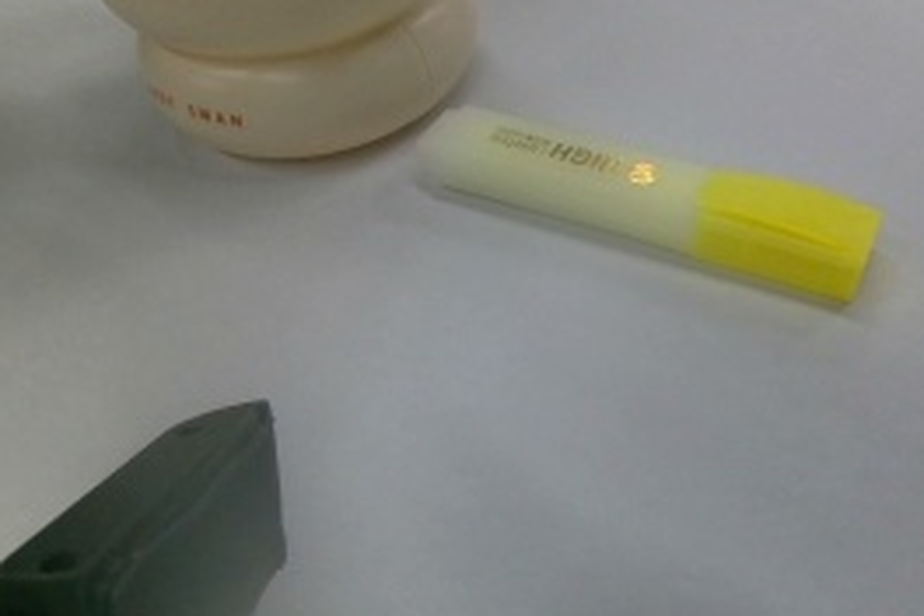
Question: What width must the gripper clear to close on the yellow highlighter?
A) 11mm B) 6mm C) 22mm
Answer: C) 22mm

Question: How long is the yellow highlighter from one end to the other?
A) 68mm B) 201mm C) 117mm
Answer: C) 117mm

